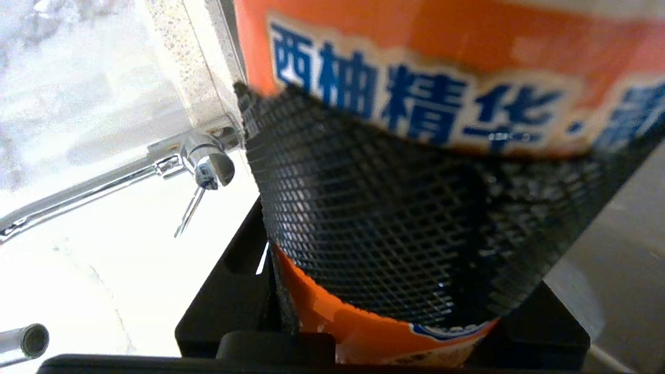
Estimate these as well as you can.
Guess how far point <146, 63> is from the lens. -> Approximately 0.402 m.
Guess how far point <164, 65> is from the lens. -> Approximately 0.412 m.
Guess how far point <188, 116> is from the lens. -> Approximately 0.450 m.
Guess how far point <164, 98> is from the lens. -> Approximately 0.428 m.
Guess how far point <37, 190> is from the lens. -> Approximately 0.375 m.
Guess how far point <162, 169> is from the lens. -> Approximately 0.397 m.
